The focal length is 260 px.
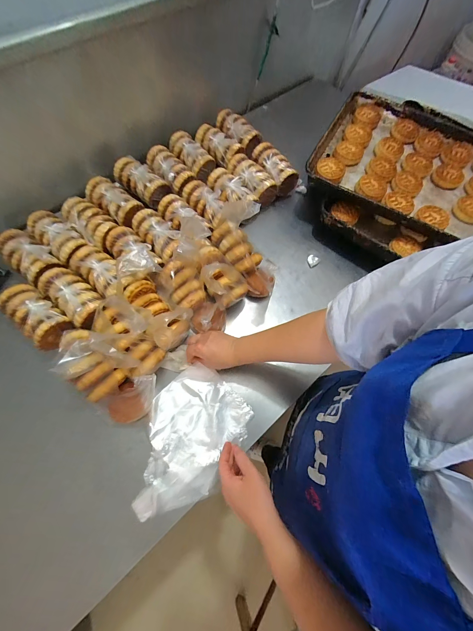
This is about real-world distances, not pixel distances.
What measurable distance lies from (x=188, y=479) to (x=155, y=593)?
0.989m

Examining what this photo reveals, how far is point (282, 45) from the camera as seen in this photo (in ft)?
2.810

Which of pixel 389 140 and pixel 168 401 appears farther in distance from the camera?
pixel 389 140

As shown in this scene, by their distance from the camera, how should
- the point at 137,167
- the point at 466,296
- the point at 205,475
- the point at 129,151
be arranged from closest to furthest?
1. the point at 466,296
2. the point at 205,475
3. the point at 137,167
4. the point at 129,151

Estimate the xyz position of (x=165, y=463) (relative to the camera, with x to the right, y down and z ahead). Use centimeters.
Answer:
(-14.0, 29.1, 51.3)

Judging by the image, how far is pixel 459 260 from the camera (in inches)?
9.22

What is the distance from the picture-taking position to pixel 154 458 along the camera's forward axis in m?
0.509

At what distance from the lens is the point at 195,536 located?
112.7cm

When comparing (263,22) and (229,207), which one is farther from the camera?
(263,22)

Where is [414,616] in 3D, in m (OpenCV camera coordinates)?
(0.110, 0.185, 0.160)

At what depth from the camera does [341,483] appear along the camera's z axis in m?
0.281

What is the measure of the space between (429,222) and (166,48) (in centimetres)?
83.7

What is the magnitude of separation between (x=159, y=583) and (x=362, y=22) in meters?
2.291

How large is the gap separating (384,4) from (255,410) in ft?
4.942

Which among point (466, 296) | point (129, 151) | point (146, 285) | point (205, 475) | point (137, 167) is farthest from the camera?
point (129, 151)

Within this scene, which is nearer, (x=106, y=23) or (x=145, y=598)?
(x=106, y=23)

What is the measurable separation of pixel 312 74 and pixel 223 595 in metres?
2.113

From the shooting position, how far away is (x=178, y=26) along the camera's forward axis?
66.0 cm

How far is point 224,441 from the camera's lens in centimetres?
53.1

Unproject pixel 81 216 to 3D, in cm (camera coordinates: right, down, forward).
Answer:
(-37.9, -24.2, 63.6)

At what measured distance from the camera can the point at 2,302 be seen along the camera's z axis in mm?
540

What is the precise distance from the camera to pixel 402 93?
1.091 meters

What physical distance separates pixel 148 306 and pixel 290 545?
1.533 ft
